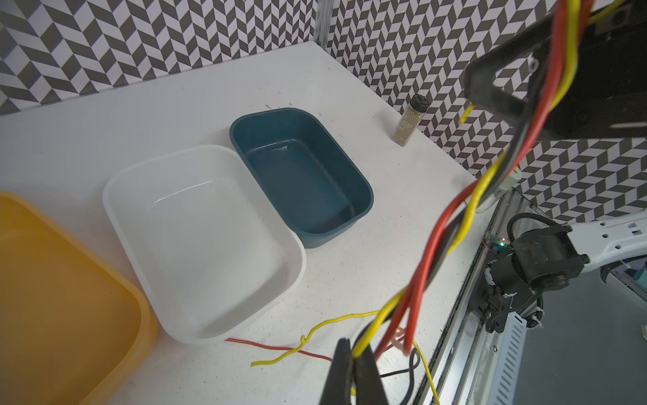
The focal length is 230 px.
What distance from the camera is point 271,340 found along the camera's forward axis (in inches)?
12.23

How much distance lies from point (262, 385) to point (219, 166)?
31.6 centimetres

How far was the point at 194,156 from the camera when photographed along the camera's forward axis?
357 millimetres

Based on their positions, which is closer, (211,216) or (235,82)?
(211,216)

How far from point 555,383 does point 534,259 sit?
0.230 meters

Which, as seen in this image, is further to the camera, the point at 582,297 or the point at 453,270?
the point at 582,297

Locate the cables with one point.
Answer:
[455, 224]

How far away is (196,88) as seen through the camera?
50.3 cm

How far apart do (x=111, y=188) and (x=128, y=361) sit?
201mm

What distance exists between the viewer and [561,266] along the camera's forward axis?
1.081 feet

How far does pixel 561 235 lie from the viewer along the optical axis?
341 millimetres

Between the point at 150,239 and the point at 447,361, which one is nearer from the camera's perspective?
the point at 150,239

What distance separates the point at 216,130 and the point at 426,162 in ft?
1.683

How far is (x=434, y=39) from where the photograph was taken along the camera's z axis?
1.861 feet

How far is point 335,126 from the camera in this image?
586mm

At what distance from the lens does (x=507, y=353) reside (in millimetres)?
401

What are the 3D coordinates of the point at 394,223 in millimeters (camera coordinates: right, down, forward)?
(97, 3, 483)

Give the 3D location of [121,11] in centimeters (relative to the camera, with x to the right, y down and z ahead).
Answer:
(-38.9, -33.5, 39.0)
